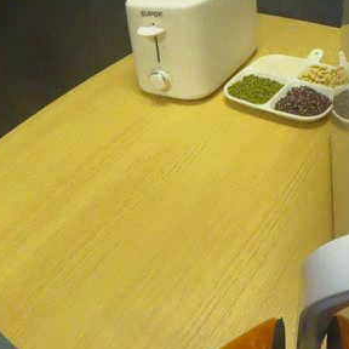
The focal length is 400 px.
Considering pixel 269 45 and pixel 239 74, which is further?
pixel 269 45

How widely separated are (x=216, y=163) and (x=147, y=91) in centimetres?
19.8

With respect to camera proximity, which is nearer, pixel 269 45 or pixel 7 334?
pixel 7 334

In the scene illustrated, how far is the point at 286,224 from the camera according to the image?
366 millimetres

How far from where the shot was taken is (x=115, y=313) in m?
0.33

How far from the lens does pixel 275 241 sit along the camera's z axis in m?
0.35

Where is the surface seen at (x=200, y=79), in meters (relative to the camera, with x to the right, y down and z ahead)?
(0.031, -0.149, 0.536)

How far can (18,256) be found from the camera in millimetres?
405

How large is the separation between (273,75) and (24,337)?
1.677 feet

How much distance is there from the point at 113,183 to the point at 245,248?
0.605 ft

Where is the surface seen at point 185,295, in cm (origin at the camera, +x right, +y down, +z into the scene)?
(0.5, 12.0, 33.6)

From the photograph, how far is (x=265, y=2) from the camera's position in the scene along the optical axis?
0.84m

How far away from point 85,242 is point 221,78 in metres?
0.34

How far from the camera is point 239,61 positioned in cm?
60.5

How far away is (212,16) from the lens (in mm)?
488

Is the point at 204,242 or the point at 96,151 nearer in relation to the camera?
the point at 204,242

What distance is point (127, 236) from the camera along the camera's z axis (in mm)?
400
